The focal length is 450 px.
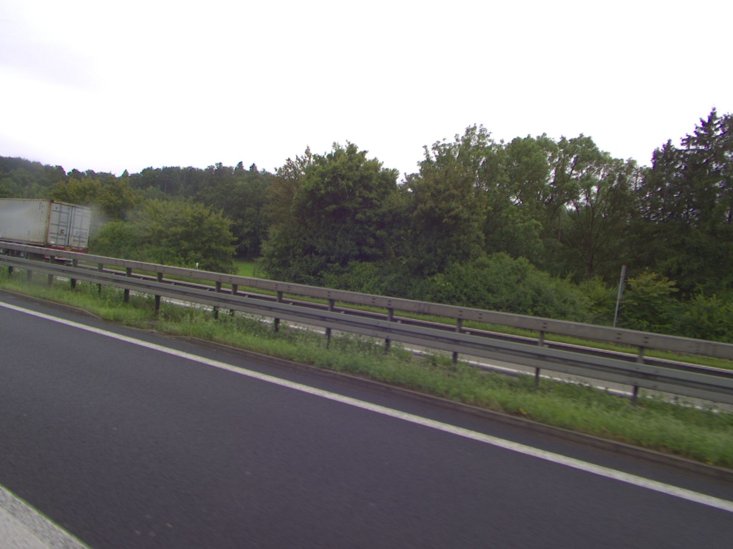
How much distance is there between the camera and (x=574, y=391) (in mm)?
7128

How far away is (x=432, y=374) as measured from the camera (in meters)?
6.85

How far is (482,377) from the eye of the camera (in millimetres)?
7140

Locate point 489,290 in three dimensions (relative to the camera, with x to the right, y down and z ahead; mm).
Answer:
(6509, 821, 24052)

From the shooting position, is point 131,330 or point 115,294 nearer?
point 131,330

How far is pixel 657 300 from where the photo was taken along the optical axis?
1181 inches

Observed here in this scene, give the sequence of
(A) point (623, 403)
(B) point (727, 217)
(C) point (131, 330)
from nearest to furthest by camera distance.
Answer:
(A) point (623, 403)
(C) point (131, 330)
(B) point (727, 217)

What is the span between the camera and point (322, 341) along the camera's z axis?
8732mm

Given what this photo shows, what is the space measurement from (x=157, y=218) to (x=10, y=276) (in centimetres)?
2933

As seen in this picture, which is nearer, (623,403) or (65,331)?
(623,403)

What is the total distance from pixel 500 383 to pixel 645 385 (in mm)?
2122

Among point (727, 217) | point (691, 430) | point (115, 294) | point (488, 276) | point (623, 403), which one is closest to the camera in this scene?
point (691, 430)

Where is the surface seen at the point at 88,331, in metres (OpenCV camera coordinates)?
(-5.24, 1.04, 8.37)

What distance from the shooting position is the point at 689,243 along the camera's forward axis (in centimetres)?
4216

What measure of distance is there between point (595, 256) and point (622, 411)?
5210cm

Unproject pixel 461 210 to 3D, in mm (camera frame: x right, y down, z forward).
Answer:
(4962, -3215, 23944)

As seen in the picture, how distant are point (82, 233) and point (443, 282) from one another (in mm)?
21144

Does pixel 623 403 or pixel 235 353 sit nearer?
pixel 623 403

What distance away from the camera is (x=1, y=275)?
1440 cm

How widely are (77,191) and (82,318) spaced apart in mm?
47521

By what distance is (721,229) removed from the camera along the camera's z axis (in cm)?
3893

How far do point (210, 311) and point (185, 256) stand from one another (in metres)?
29.4

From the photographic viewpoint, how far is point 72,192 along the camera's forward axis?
48153 millimetres
